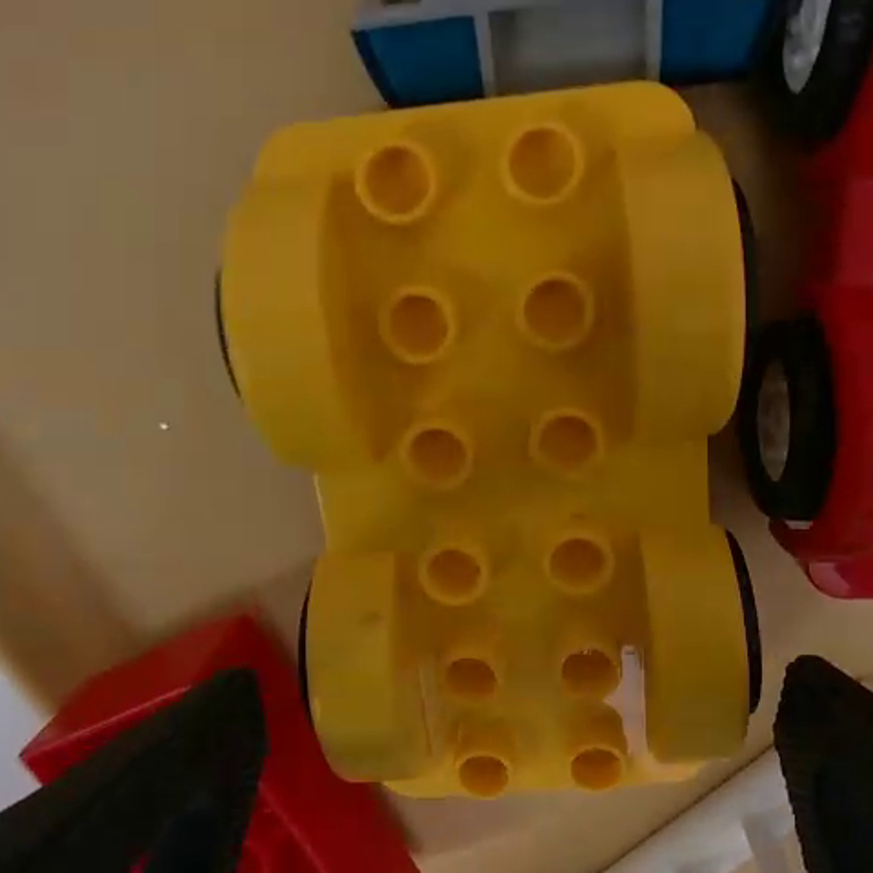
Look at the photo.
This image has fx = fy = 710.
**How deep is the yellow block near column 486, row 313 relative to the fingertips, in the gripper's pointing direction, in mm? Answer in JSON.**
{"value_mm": 8}

